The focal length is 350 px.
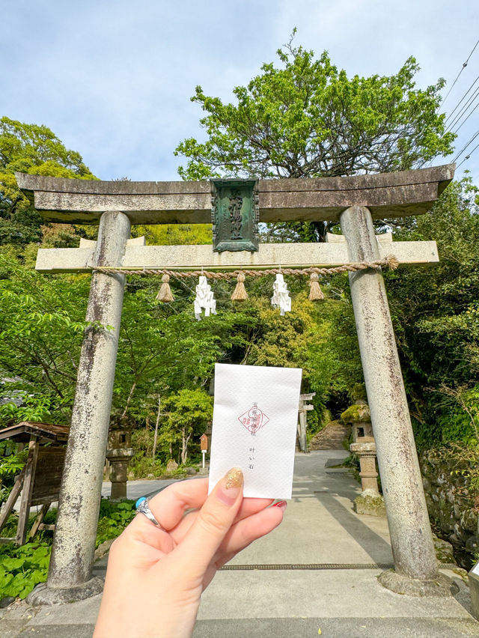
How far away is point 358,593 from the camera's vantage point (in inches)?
138

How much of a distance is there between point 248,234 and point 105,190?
2.12 meters

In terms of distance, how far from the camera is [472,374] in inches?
225

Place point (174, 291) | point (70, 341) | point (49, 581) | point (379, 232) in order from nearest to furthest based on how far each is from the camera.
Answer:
point (49, 581) → point (70, 341) → point (379, 232) → point (174, 291)

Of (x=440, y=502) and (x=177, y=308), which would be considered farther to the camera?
(x=177, y=308)

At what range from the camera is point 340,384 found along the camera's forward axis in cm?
2228

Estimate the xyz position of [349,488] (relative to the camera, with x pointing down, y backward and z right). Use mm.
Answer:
(4455, -9219, 2882)

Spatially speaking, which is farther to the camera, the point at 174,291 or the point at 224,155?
the point at 174,291

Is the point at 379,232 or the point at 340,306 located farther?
the point at 379,232

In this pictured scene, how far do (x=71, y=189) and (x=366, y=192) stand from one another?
13.4 ft

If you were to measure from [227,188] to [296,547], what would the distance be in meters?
5.16

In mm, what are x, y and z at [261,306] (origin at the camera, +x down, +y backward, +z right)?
(-765, -21719, 1367)

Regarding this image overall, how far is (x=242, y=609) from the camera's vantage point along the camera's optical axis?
3285mm

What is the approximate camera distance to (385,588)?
3570 millimetres

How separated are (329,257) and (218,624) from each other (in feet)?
13.5

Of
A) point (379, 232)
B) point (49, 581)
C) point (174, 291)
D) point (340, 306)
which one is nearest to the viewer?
point (49, 581)

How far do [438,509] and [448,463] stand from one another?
1059 mm

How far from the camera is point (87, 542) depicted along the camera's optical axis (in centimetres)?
378

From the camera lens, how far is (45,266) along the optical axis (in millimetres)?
4715

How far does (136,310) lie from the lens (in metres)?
6.94

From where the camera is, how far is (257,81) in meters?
13.9

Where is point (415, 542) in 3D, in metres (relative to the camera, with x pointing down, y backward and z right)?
(2.34, -3.67, 1.84)

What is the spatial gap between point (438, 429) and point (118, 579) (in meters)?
6.98
